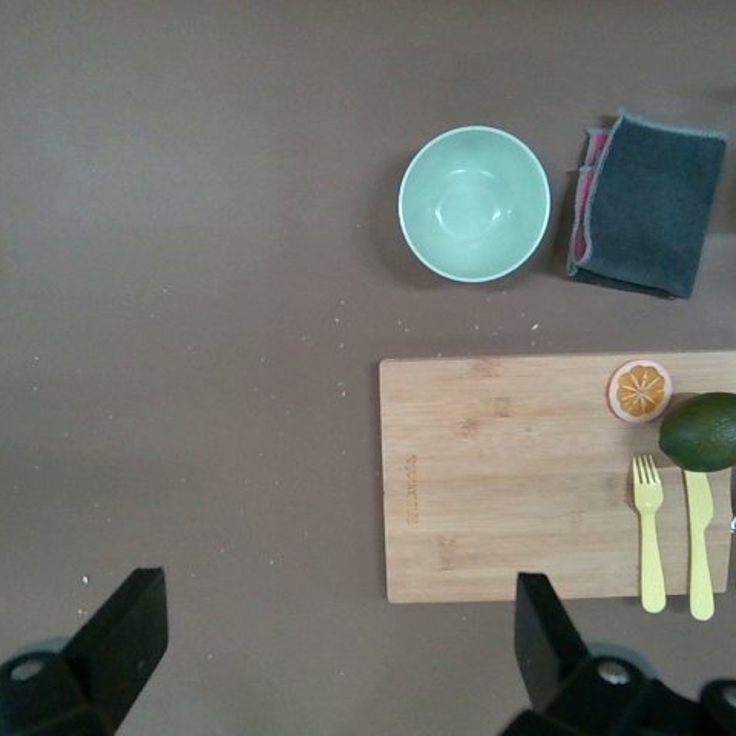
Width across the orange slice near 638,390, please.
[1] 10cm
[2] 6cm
2
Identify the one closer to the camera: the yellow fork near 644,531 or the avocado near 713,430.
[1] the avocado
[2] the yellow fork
1
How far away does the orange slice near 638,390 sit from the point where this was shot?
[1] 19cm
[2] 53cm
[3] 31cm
2
